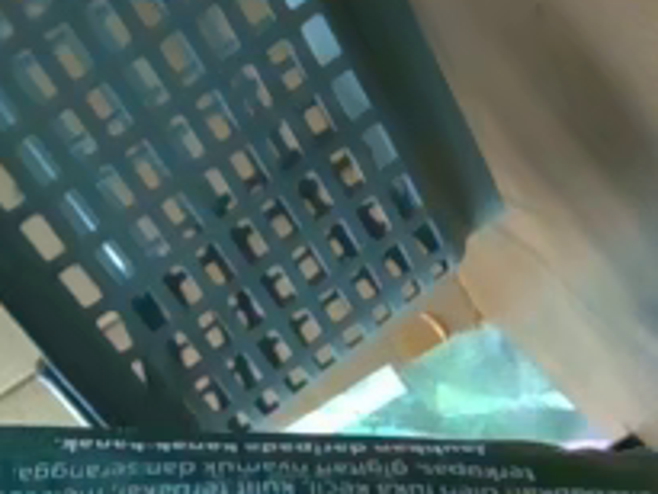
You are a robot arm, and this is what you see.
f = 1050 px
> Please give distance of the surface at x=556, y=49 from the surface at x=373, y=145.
0.208 meters.
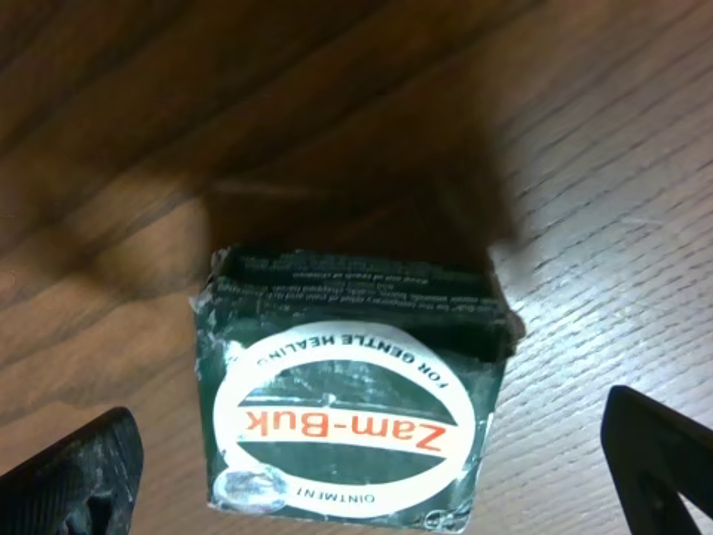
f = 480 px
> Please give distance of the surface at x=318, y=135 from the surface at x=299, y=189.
0.013 meters.
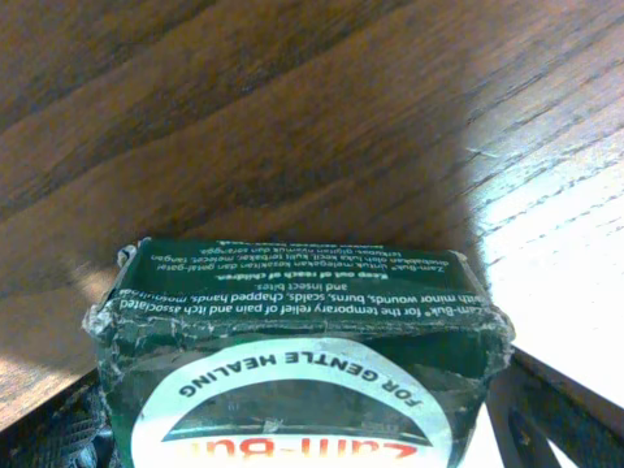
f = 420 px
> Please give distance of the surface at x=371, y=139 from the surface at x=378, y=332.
0.033 meters.
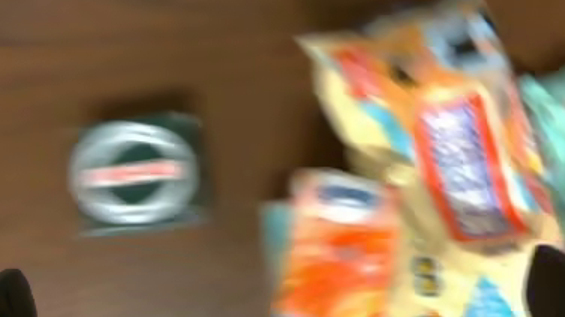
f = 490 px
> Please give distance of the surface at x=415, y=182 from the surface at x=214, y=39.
0.152 meters.
